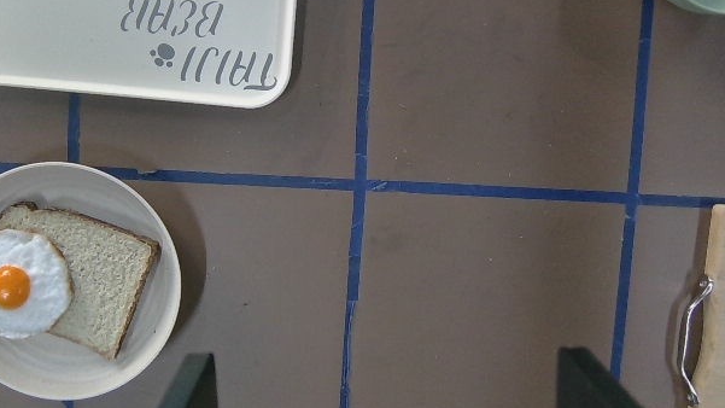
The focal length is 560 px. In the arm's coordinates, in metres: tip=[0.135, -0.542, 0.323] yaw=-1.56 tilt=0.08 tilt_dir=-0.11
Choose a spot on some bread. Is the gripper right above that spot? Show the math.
Bread: pixel (110, 260)
Spot straight below the gripper: (353, 223)
Gap right in the picture ~ -0.202 m
Gap up in the picture ~ -0.024 m
Picture right, in the arm's axes = (cos(yaw), sin(yaw)) = (cos(-1.56), sin(-1.56)) = (0.011, -1.000)
Picture up, in the arm's axes = (-sin(yaw), cos(yaw)) = (1.000, 0.011)
Move = gap right * picture right + gap up * picture up = -0.202 * (0.011, -1.000) + (-0.024) * (1.000, 0.011) = (-0.026, 0.202) m
New position = tip + move = (0.135, -0.542) + (-0.026, 0.202) = (0.109, -0.340) m
Distance to move = sqrt((-0.026)**2 + 0.202**2) = 0.204 m
Lined up (within 0.02 m)? 0.204 >= 0.02, so no
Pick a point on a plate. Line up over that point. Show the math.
Plate: pixel (45, 366)
Spot straight below the gripper: (353, 223)
Gap right in the picture ~ -0.266 m
Gap up in the picture ~ -0.117 m
Picture right, in the arm's axes = (cos(yaw), sin(yaw)) = (cos(-1.56), sin(-1.56)) = (0.011, -1.000)
Picture up, in the arm's axes = (-sin(yaw), cos(yaw)) = (1.000, 0.011)
Move = gap right * picture right + gap up * picture up = -0.266 * (0.011, -1.000) + (-0.117) * (1.000, 0.011) = (-0.120, 0.265) m
New position = tip + move = (0.135, -0.542) + (-0.120, 0.265) = (0.015, -0.277) m
Distance to move = sqrt((-0.120)**2 + 0.265**2) = 0.291 m
Already lined up (within 0.02 m)? 0.291 >= 0.02, so no
